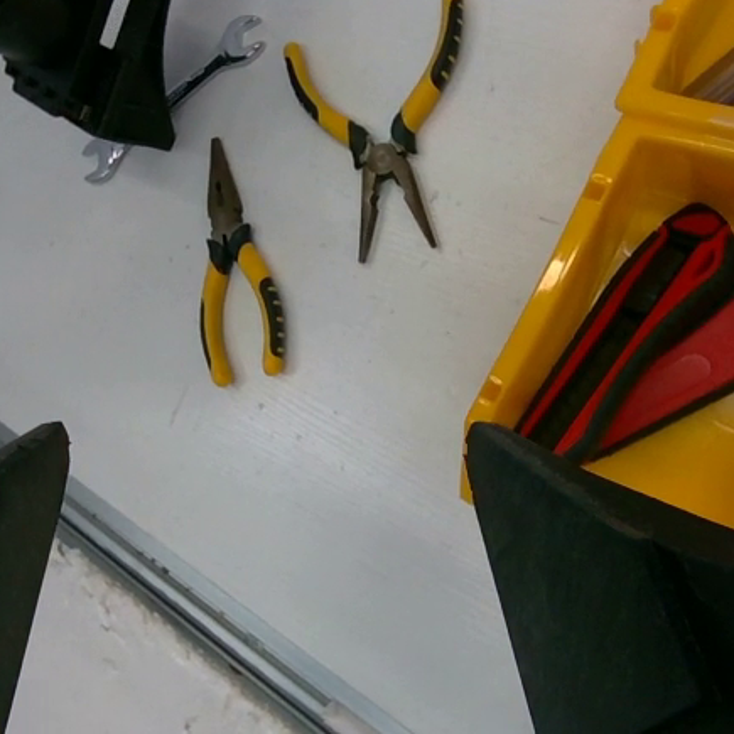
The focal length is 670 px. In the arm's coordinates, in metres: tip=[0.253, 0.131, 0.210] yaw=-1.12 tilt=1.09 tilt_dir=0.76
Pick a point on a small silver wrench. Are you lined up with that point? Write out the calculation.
Small silver wrench: at (233, 51)
Spot straight below the gripper: (486, 439)
Error right in the image ≈ -0.147 m
Error up in the image ≈ 0.260 m
Image right, in the arm's axes = (cos(yaw), sin(yaw)) = (cos(-1.12), sin(-1.12)) = (0.436, -0.900)
Image up, in the arm's axes = (-sin(yaw), cos(yaw)) = (0.900, 0.436)
Move = error right · image right + error up · image up = -0.147 · (0.436, -0.900) + 0.260 · (0.900, 0.436) = (0.170, 0.246) m
New position = tip + move = (0.253, 0.131) + (0.170, 0.246) = (0.423, 0.377) m
Distance to move = √(0.170² + 0.246²) = 0.299 m
Lined up (within 0.02 m)? 0.299 ≥ 0.02, so no
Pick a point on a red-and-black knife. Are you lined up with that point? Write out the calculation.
Red-and-black knife: at (679, 274)
Spot straight below the gripper: (486, 439)
Error right in the image ≈ 0.092 m
Error up in the image ≈ 0.068 m
Image right, in the arm's axes = (cos(yaw), sin(yaw)) = (cos(-1.12), sin(-1.12)) = (0.436, -0.900)
Image up, in the arm's axes = (-sin(yaw), cos(yaw)) = (0.900, 0.436)
Move = error right · image right + error up · image up = 0.092 · (0.436, -0.900) + 0.068 · (0.900, 0.436) = (0.101, -0.053) m
New position = tip + move = (0.253, 0.131) + (0.101, -0.053) = (0.354, 0.078) m
Distance to move = √(0.101² + (-0.053)²) = 0.114 m
Lined up (within 0.02 m)? 0.114 ≥ 0.02, so no
